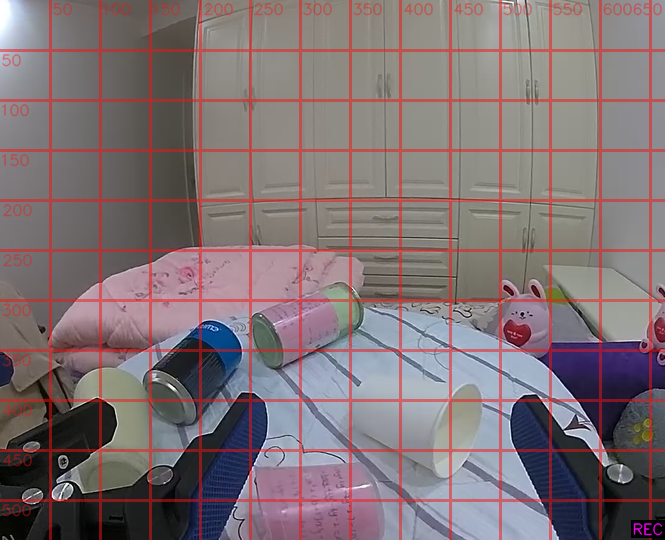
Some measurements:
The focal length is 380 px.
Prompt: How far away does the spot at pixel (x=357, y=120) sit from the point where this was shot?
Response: That's 1.9m.

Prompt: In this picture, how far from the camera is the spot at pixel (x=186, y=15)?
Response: Depth: 2.6m.

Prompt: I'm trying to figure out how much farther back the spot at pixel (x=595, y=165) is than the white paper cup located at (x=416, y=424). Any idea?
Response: Just about 1.4m.

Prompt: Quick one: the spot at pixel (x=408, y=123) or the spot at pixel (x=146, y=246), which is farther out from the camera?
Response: The spot at pixel (x=146, y=246) is the more distant one.

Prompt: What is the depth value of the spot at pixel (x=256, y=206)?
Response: 2.2m.

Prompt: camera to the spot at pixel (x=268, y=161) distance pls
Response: 2.1m, roughly.

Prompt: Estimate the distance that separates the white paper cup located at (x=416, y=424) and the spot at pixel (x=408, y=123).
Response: Best guess: 1.9m.

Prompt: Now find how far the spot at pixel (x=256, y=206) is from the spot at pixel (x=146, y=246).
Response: roughly 1.6m

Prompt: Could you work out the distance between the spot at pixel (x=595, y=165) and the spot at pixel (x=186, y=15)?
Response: Roughly 3.3m.

